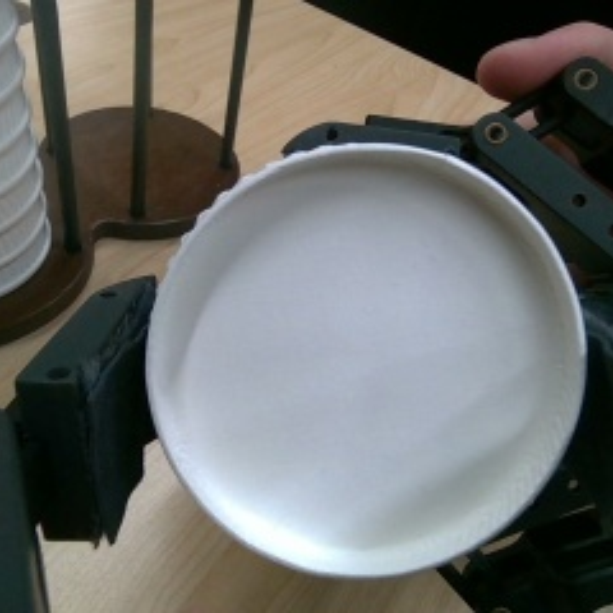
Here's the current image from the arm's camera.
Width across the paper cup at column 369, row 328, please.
5.9 centimeters.
